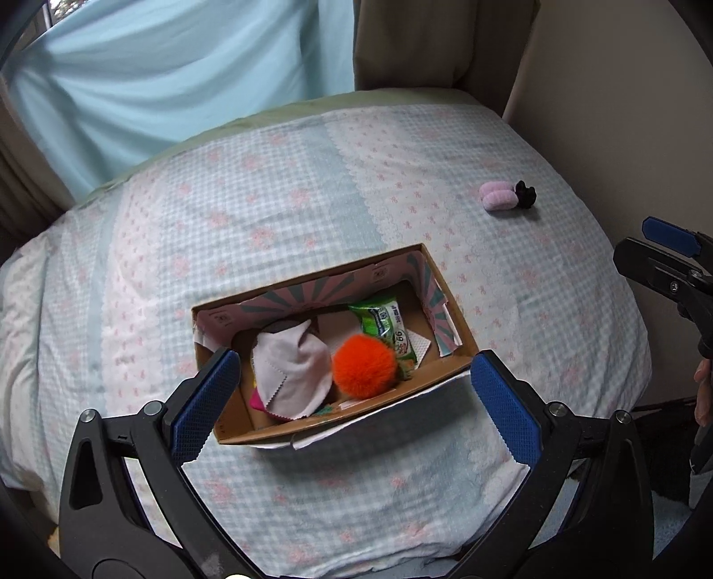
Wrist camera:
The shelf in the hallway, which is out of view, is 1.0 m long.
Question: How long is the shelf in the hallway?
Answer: The shelf in the hallway is 1.0 m long.

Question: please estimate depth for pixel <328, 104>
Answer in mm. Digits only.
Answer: 649

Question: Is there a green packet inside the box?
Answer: Yes, there is a green packet inside the box.

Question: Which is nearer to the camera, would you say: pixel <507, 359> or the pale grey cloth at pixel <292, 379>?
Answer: pale grey cloth at pixel <292, 379>

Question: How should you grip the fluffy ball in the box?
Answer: Gently, with a light squeeze.

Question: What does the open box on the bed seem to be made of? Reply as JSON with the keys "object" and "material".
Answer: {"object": "open box", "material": "cardboard"}

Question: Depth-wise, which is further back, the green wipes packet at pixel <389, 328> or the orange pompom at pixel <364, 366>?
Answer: green wipes packet

